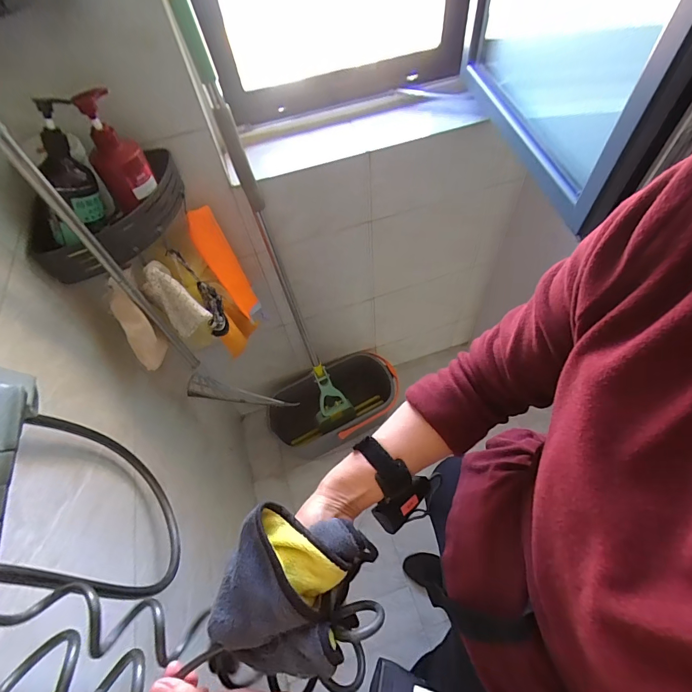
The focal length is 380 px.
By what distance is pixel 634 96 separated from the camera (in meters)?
0.410

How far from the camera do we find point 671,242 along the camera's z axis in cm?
19.3

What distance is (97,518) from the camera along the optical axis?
51.2cm

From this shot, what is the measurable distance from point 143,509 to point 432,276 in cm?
97.0

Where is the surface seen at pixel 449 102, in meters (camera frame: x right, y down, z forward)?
(0.246, -0.575, 0.888)

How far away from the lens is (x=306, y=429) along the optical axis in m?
1.330

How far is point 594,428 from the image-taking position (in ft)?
0.723

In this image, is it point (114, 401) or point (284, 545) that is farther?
point (114, 401)

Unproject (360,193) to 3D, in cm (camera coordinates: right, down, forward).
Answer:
(3.4, -34.3, 84.5)

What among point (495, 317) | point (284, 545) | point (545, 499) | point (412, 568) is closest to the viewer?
point (545, 499)

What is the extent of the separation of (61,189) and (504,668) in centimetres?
77.4

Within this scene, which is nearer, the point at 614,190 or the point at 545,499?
the point at 545,499

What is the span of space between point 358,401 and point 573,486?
1.123 metres

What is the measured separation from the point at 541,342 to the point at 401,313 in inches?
39.14

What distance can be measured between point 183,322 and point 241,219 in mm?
263

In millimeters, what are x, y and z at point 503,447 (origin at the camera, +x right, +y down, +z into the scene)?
(199, 128, 474)

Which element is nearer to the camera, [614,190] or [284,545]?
[284,545]

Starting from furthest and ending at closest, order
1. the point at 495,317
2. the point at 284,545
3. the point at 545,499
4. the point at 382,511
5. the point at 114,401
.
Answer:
the point at 495,317 > the point at 114,401 > the point at 382,511 > the point at 284,545 > the point at 545,499

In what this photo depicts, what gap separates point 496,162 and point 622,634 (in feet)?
3.072

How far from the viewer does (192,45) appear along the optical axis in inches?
22.77

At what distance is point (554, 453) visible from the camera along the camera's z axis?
261 millimetres

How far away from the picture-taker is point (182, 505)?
0.802 m

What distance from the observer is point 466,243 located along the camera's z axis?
113.0 cm
